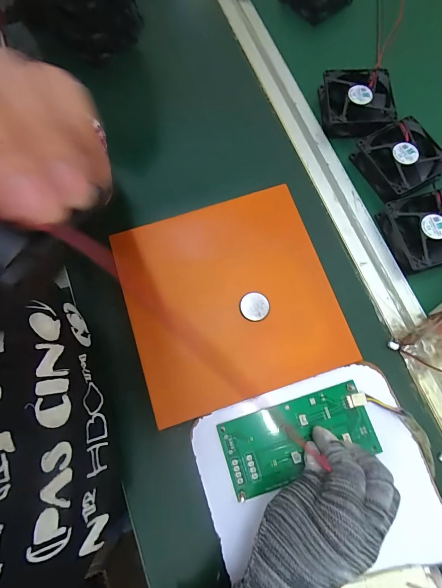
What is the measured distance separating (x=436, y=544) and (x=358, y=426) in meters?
0.106

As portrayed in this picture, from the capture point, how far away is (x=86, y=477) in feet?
0.780

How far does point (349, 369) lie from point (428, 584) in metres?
0.173

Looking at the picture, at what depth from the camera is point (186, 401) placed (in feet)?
0.949

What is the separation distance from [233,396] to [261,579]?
129mm

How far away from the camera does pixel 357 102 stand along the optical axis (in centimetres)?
37.0

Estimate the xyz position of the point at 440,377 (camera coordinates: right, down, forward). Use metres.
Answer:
(0.217, 0.083, 0.305)

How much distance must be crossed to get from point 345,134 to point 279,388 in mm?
310

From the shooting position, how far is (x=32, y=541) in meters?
0.196

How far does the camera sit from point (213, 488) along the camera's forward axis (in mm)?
271

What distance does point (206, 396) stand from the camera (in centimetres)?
29.2

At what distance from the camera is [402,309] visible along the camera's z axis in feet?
1.069

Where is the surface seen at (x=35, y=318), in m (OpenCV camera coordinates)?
(-0.145, 0.019, 0.242)

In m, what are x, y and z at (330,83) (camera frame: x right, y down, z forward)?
(0.135, -0.260, 0.381)

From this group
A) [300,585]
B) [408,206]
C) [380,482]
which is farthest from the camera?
[408,206]

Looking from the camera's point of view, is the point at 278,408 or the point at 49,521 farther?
the point at 278,408

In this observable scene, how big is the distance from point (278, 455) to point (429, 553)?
14.1cm

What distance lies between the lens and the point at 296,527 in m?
0.212

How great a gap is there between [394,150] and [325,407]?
0.294 meters

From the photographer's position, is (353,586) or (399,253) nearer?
(353,586)

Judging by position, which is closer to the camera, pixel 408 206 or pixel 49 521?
pixel 49 521

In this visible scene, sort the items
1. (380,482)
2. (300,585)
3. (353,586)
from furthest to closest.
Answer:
(353,586), (380,482), (300,585)

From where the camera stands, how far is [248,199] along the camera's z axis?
339 millimetres
